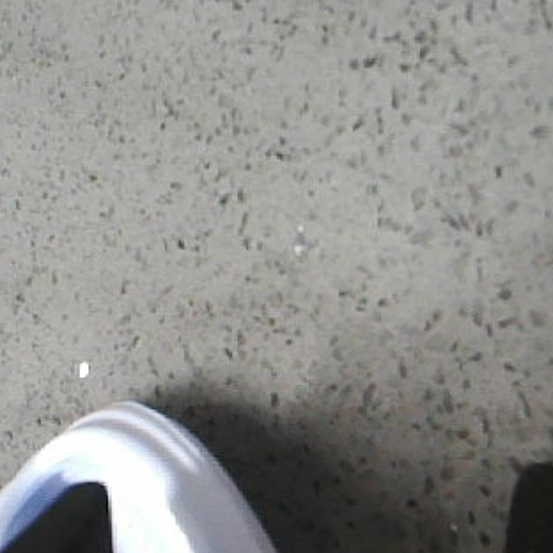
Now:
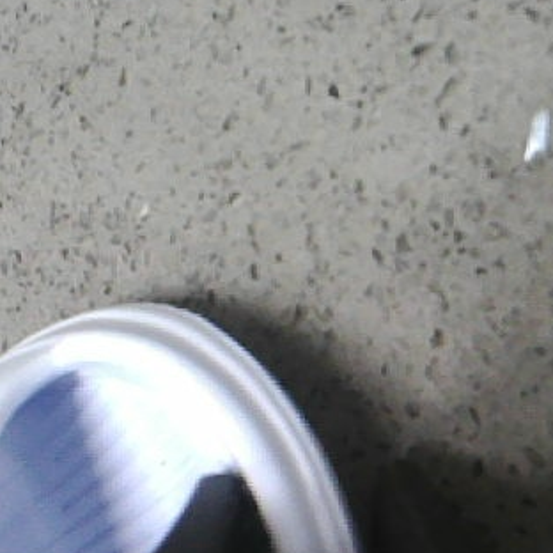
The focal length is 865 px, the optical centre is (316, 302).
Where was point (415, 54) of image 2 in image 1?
[223, 204]
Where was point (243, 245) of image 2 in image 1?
[149, 374]
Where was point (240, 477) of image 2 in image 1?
moved
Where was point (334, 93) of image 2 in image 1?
[183, 246]
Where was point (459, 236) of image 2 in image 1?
[271, 322]
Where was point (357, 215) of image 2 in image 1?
[210, 328]
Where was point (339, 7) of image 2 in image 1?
[175, 187]
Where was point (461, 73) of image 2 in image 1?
[251, 208]
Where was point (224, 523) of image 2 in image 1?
on the gripper
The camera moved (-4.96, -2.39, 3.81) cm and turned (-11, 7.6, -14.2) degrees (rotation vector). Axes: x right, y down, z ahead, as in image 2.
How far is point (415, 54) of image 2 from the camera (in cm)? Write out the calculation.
Same point in image 1: (223, 204)
Lens distortion: small
Without the rotation = (223, 204) rotated by (11, -7.6, 14.2) degrees = (149, -9)
Shift in x = 149 - 415 = -266 px
Pixels from centre = 149 - 316 = -167 px
Depth = (focal length * move right - pixels from centre * move ahead) / shift = (865 * (-4.96) - (-167) * 3.81) / (-266) = (-4290.4 - (-636.27)) / (-266) = -3654.13 / (-266) = 13.7 cm
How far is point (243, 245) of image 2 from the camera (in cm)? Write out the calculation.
Same point in image 1: (149, 374)
Lens distortion: small
Without the rotation = (149, 374) rotated by (11, -7.6, 14.2) degrees = (33, 149)
Shift in x = 33 - 243 = -210 px
Pixels from centre = 33 - 316 = -283 px
Depth = (focal length * move right - pixels from centre * move ahead) / shift = (865 * (-4.96) - (-283) * 3.81) / (-210) = (-4290.4 - (-1078.23)) / (-210) = -3212.17 / (-210) = 15.3 cm
